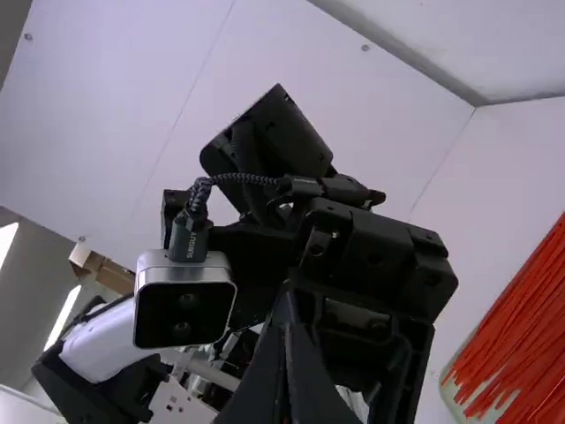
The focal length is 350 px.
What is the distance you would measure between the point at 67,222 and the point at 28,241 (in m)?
2.66

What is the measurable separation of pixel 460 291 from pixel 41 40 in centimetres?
100.0

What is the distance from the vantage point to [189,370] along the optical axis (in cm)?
130.4

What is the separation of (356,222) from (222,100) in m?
0.73

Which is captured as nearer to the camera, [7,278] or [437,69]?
[437,69]

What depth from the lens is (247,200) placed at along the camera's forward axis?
0.21m

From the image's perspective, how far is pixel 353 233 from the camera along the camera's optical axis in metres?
0.14

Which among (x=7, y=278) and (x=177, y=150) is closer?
(x=177, y=150)

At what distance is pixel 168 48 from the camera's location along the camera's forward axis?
770mm

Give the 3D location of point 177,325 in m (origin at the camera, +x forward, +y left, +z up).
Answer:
(0.151, 0.046, -0.048)

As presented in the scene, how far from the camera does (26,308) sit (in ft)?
10.30

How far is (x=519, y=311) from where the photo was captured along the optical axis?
44.1 centimetres

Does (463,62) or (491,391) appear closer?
(491,391)

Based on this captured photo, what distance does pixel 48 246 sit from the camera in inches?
119.38

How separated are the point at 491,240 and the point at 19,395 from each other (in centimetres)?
414.3

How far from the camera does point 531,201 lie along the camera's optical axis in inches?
20.62

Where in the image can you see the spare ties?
(520,327)

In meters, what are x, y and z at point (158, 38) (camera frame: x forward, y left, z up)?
(0.765, 0.279, 0.396)
